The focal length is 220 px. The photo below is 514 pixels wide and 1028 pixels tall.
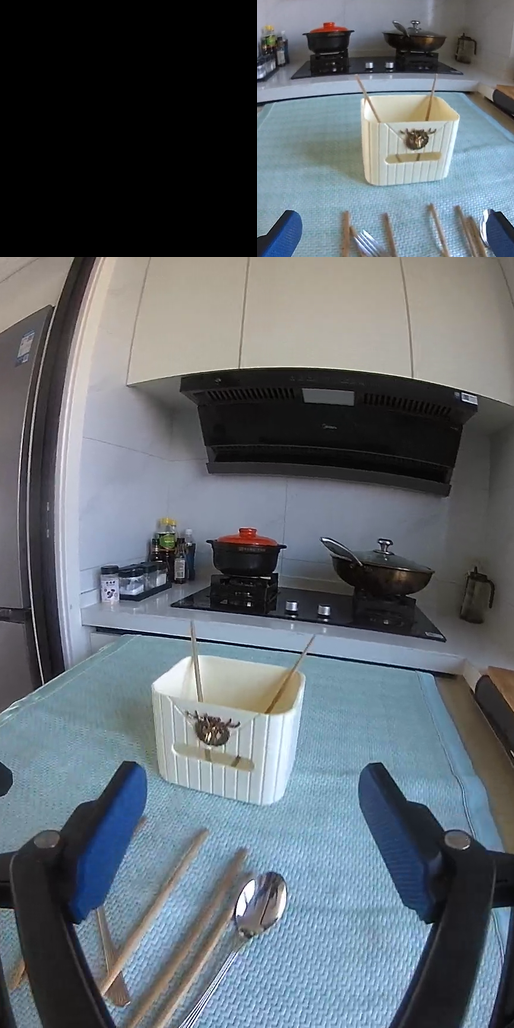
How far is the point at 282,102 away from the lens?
29.41 inches

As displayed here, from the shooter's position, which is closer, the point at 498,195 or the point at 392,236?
the point at 392,236

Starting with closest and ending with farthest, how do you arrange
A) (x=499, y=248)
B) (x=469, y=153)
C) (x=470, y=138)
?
(x=499, y=248), (x=469, y=153), (x=470, y=138)

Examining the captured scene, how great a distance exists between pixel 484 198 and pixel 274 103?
744 mm

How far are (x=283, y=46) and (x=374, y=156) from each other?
3.480 ft

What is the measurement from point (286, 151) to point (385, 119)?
0.24 m

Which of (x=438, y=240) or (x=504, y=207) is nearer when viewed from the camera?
(x=438, y=240)

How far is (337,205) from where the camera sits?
0.34 m

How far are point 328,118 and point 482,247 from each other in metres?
0.52

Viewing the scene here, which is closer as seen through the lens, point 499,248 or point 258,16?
point 499,248

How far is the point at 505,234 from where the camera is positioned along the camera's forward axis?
7.8 cm

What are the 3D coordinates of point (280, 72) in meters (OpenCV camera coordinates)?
(-0.510, -0.283, 0.967)

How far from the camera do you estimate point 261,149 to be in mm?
478

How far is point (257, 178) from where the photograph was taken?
1.264 feet

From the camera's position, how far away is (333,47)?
0.96 m

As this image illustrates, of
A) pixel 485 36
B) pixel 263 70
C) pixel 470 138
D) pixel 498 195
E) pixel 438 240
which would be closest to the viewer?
pixel 438 240

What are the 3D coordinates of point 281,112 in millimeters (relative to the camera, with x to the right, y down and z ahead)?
(-343, -60, 673)

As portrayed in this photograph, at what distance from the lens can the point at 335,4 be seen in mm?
1130

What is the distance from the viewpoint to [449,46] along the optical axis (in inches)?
53.30

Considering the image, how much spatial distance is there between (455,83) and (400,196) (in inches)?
25.19

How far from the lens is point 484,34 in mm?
1098

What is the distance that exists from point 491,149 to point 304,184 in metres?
0.42

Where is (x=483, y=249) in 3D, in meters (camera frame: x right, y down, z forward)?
(0.139, 0.167, 0.253)
